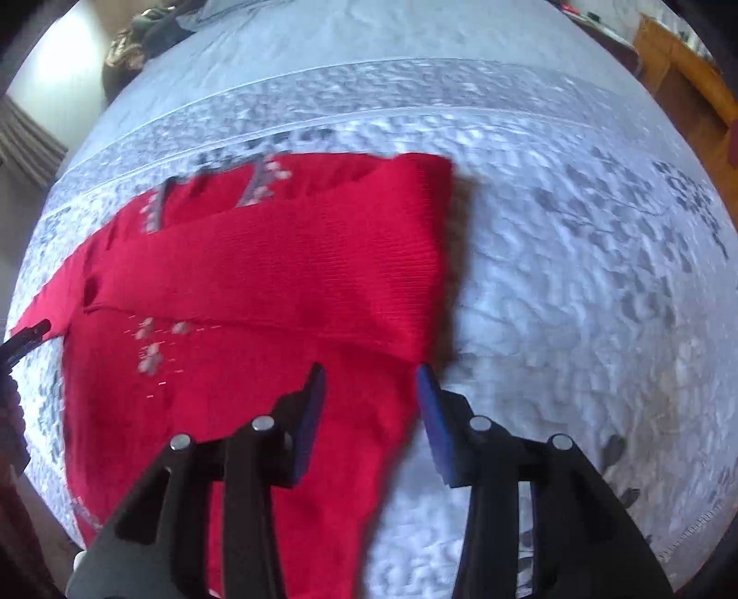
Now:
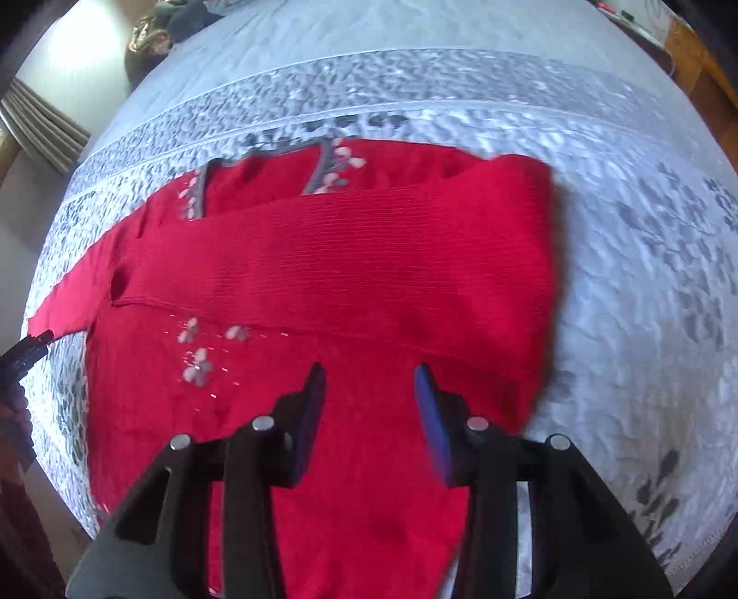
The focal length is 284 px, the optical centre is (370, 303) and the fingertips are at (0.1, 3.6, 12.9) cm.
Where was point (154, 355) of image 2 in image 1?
[118, 353]
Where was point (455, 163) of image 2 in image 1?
[367, 167]
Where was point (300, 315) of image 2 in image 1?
[231, 310]
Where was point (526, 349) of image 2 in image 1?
[417, 331]
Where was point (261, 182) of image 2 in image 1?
[207, 197]
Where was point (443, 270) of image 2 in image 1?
[348, 264]
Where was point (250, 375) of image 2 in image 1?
[192, 364]
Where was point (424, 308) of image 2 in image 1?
[332, 300]
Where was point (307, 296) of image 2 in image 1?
[238, 293]
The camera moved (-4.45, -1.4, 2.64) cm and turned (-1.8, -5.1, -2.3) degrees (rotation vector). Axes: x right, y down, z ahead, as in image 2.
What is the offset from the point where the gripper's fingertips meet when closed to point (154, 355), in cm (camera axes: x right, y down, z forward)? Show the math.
Match in image 1: (118, 353)
Lens distortion: noticeable, but triangulation still works here
Corrected for the turn = (118, 353) rotated by (1.8, 5.1, 2.3) degrees = (159, 332)
Parallax in y = 332 - 355 = -23 px
Pixels from centre = 332 - 303 = 29 px
Depth = (focal length * move down - pixels from centre * move ahead) / parallax = (284 * (-1.4) - 29 * 2.64) / (-23) = (-397.6 - 76.56) / (-23) = -474.16 / (-23) = 20.6 cm
Right of the camera: about -20.3 cm
Down from the camera: about 4.9 cm
From the fingertips = (right, down, depth) - fingertips = (-20.3, 4.9, 20.6) - (0.1, 3.6, 12.9) = (-20.4, 1.3, 7.7) cm
Between the fingers? no
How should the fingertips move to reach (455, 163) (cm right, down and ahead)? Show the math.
Match in image 1: (367, 167)
Lens distortion: too large to triangulate
Depth: about 20.2 cm
Right of the camera: about 6.8 cm
Down from the camera: about -11.4 cm
From the fingertips = (right, down, depth) - fingertips = (6.8, -11.4, 20.2) - (0.1, 3.6, 12.9) = (6.7, -15.0, 7.3) cm
Between the fingers? no
